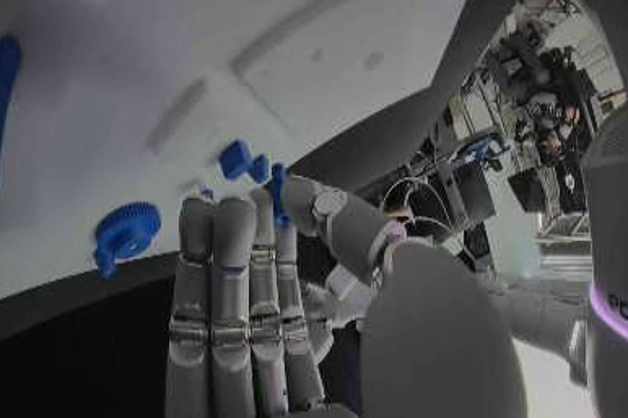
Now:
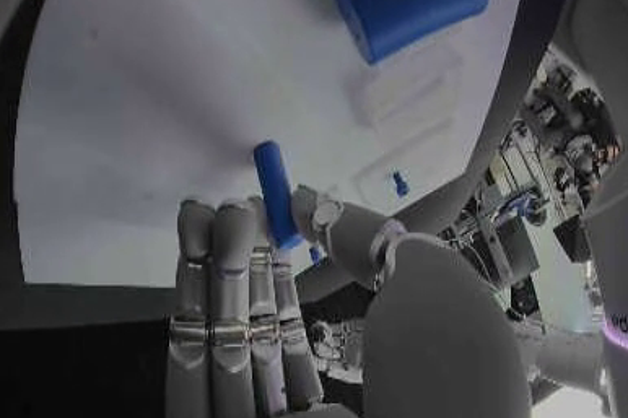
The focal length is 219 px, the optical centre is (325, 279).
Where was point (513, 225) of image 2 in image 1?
[470, 169]
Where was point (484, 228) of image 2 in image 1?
[440, 170]
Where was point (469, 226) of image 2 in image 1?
[425, 168]
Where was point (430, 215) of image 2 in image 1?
[381, 146]
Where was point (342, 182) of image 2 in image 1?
[215, 77]
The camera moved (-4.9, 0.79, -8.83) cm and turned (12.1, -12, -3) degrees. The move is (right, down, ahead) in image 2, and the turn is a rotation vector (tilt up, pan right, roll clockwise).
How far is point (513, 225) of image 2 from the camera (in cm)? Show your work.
In image 1: (470, 169)
Lens distortion: too large to triangulate
Depth: about 110.2 cm
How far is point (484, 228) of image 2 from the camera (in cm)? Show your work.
In image 1: (440, 170)
Lens distortion: too large to triangulate
Depth: about 109.8 cm
